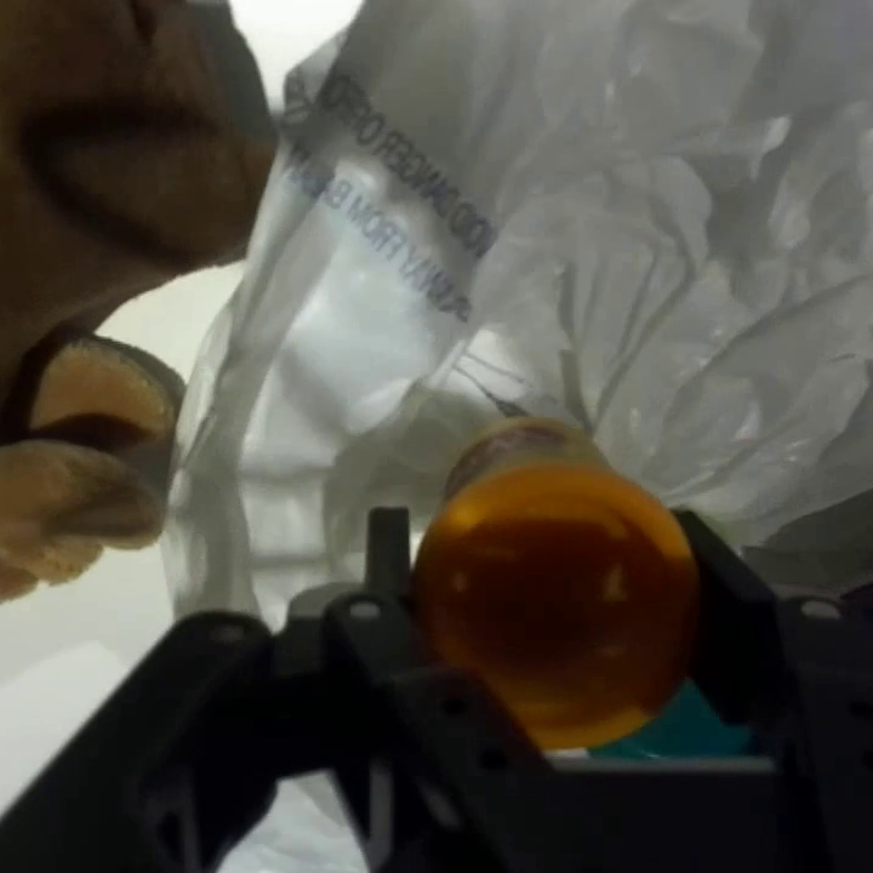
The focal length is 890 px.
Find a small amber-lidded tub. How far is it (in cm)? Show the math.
Location: (558, 606)
Opposite edges: (456, 495), (674, 692)
Size in pixels = √((674 − 456)² + (692 − 495)²) = 294 px
True size ≈ 4.7 cm
Distance = focal length × true size ÷ size in pixels = 890 × 4.7 ÷ 294 = 14.2 cm
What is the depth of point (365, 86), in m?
0.146
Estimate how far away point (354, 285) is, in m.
0.159
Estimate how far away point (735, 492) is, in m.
0.215
